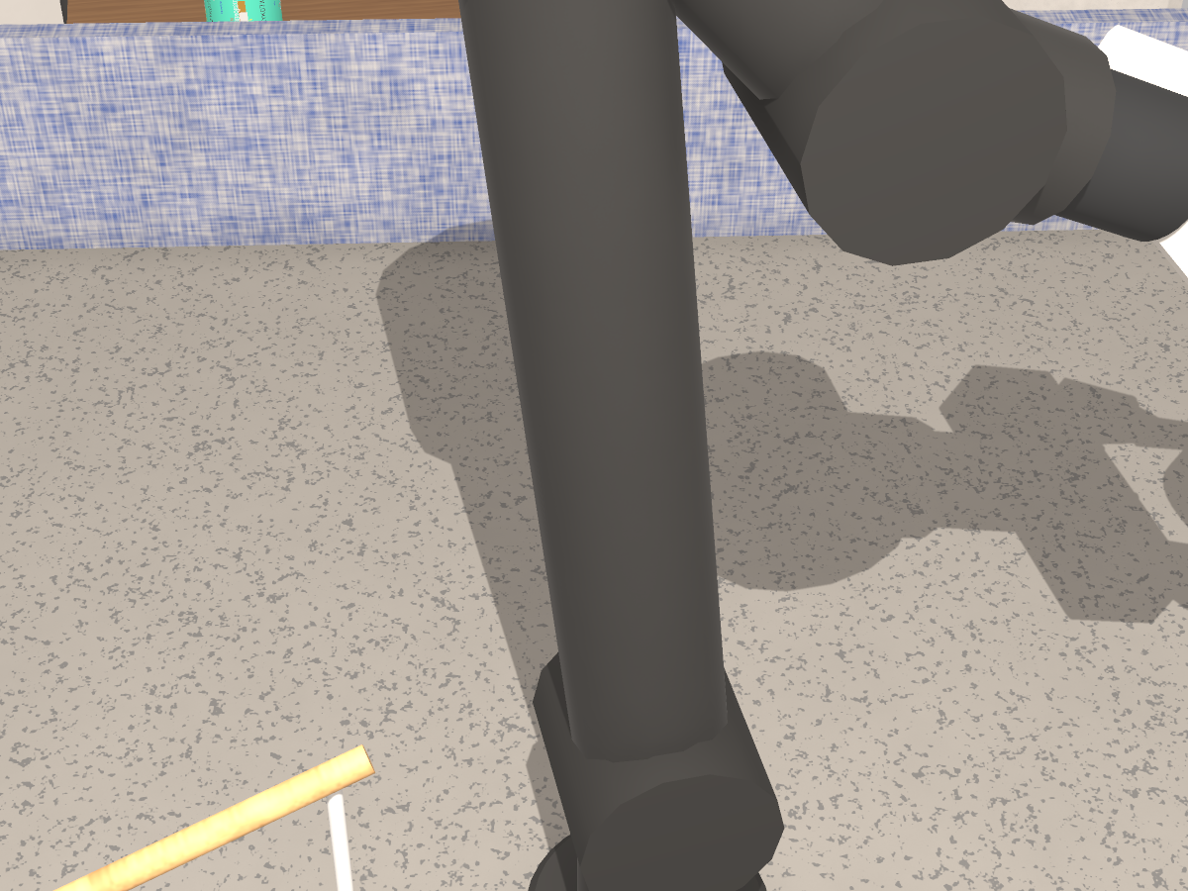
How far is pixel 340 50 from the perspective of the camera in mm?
1287

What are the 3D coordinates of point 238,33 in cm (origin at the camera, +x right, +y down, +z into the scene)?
(-23.8, -27.6, 127.8)

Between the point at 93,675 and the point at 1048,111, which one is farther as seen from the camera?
the point at 93,675

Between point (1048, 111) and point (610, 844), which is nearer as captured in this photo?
point (1048, 111)

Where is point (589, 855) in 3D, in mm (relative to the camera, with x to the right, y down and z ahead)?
(-2, 168, 780)

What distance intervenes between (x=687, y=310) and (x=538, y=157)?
0.088m

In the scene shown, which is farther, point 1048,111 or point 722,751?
point 722,751

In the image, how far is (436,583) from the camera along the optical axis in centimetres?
110.6

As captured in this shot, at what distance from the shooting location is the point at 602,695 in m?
0.754

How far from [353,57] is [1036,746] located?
64.3cm

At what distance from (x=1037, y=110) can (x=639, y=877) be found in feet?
1.213

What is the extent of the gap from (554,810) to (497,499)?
0.809 feet

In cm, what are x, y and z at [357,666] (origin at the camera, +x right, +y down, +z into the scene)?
(-13.0, 12.2, 105.3)

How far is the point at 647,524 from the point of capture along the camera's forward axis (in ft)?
2.271

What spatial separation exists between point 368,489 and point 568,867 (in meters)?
0.342

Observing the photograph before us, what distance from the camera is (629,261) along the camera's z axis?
0.618m

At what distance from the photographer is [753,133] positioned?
1.343 m

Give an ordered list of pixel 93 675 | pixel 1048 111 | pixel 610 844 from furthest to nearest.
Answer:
1. pixel 93 675
2. pixel 610 844
3. pixel 1048 111

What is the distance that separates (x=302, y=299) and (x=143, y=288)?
4.47 inches

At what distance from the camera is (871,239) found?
60.8 cm

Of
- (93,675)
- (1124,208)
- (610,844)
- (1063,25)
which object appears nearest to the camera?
(1124,208)

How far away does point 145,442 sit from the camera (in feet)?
3.952

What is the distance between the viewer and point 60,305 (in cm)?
132.0
